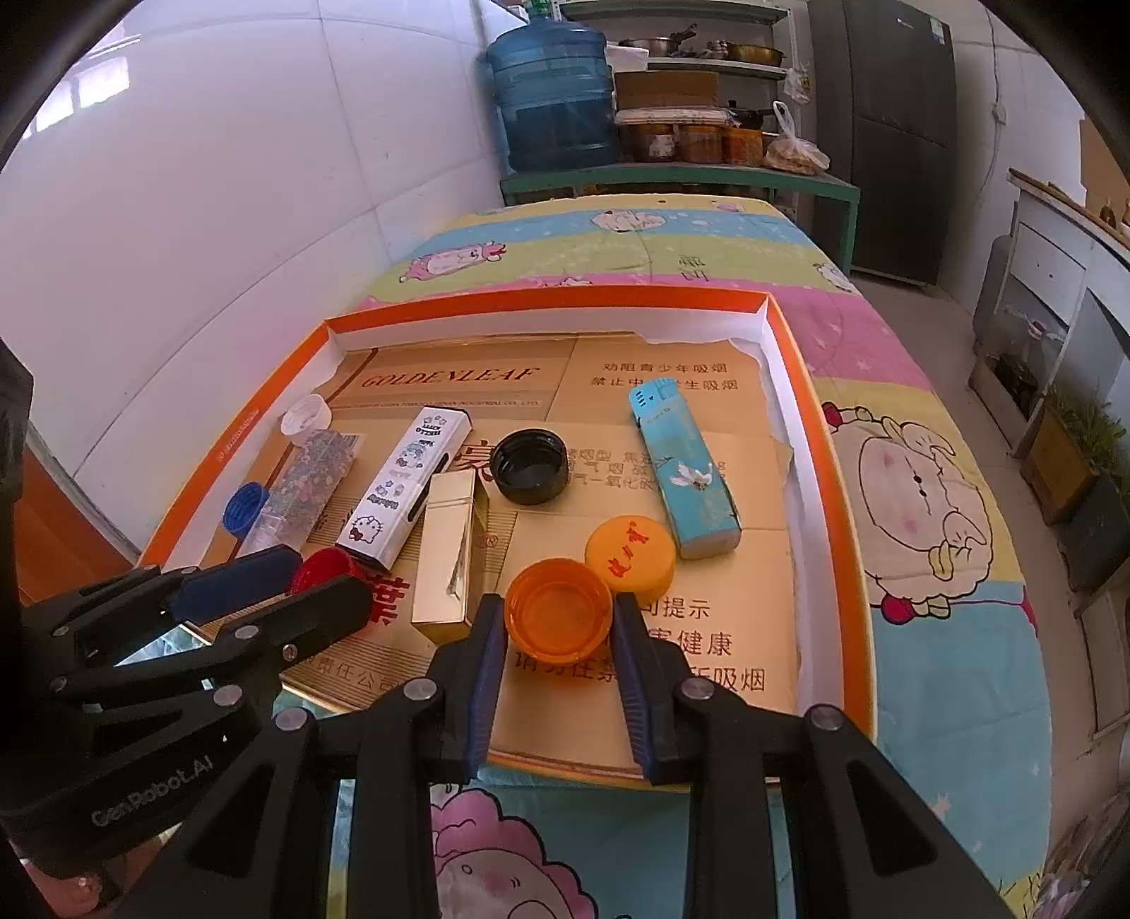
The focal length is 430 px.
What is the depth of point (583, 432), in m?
0.19
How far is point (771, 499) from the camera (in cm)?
15.3
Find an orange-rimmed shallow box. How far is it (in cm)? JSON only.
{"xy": [535, 352], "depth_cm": 24.2}
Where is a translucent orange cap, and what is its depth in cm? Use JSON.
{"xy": [558, 607], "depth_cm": 12.2}
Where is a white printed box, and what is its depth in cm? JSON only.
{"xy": [390, 508], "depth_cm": 16.1}
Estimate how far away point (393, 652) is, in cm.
13.7
